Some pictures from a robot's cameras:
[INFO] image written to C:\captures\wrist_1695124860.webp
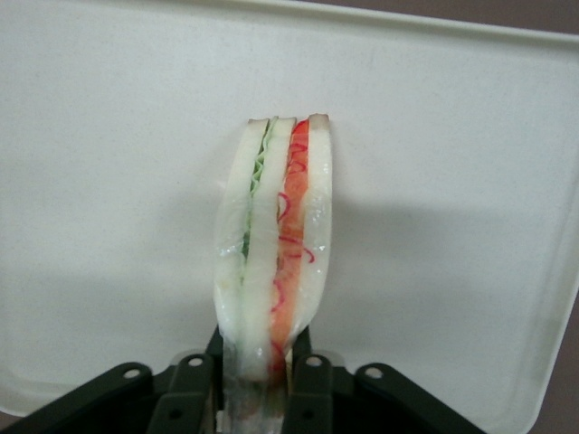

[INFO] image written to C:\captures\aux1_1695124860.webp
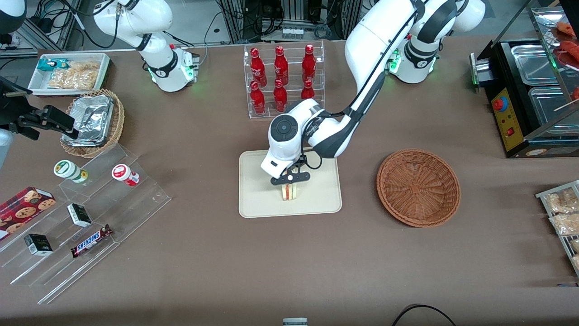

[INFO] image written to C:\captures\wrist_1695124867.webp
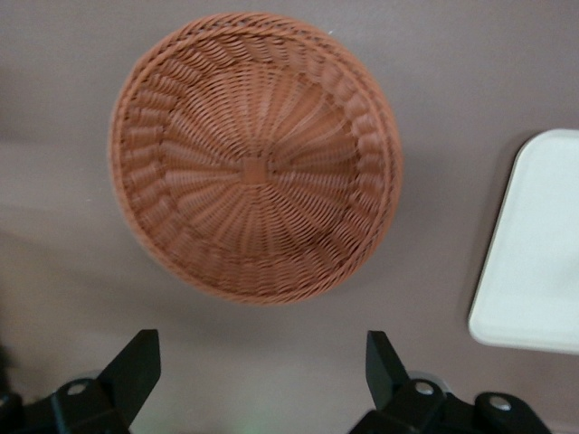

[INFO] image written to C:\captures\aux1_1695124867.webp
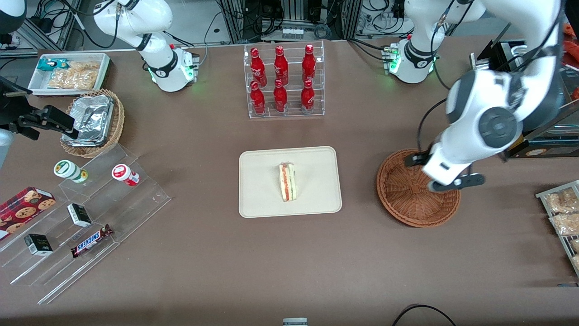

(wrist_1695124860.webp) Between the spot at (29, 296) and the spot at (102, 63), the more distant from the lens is the spot at (29, 296).
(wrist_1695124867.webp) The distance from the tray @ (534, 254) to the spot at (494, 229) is 59 mm.
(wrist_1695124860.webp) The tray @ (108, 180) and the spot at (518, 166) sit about 245 mm from each other.
